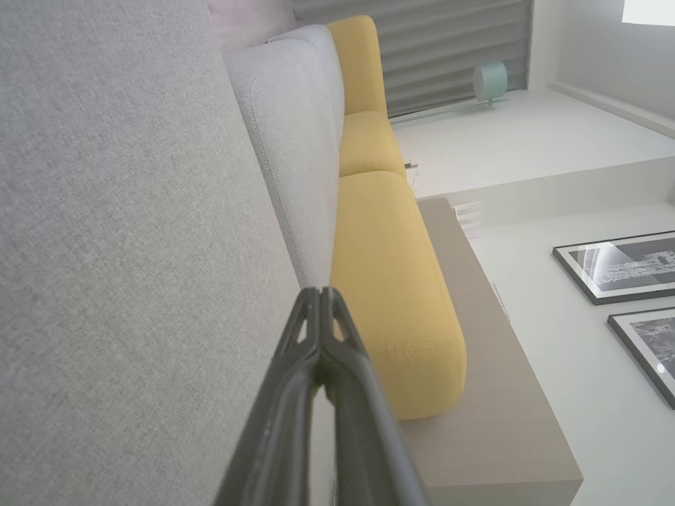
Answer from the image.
Query: Is the surface at (27,67) nearer to the point the photo was taken from than the surface at (651,98)?
Result: yep
Query: Is the surface at (429,70) nearer to the point the photo was taken from than the surface at (360,75)?
Result: nope
Query: Is the surface at (517,231) nearer to the point the photo was taken from than the surface at (598,244)?
Result: nope
